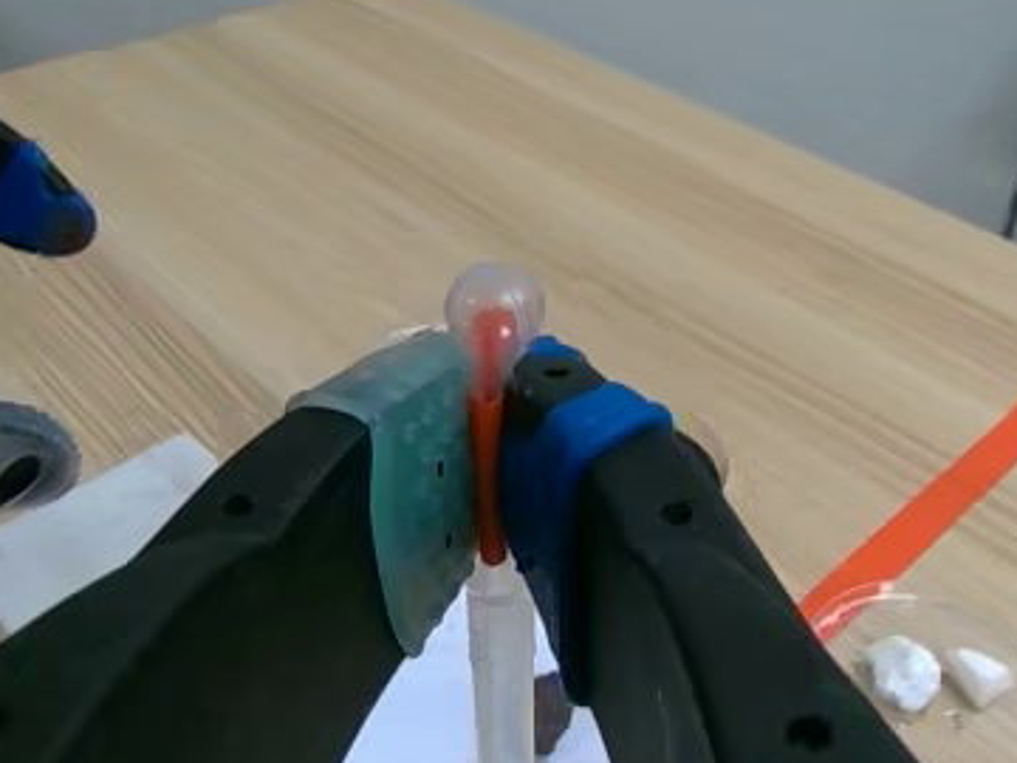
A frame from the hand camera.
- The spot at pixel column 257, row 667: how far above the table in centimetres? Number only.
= 26.1
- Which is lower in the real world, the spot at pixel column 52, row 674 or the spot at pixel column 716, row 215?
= spot at pixel column 716, row 215
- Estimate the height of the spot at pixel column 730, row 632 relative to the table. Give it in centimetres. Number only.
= 27.0
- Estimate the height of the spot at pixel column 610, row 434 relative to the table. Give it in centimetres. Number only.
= 26.3
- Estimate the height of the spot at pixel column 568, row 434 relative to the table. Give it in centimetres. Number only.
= 26.2
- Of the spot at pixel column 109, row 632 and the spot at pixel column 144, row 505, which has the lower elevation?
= spot at pixel column 144, row 505
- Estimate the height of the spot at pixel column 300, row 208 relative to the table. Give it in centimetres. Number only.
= 0.0
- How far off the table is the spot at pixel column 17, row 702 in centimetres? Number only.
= 27.3
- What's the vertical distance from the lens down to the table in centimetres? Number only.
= 33.0
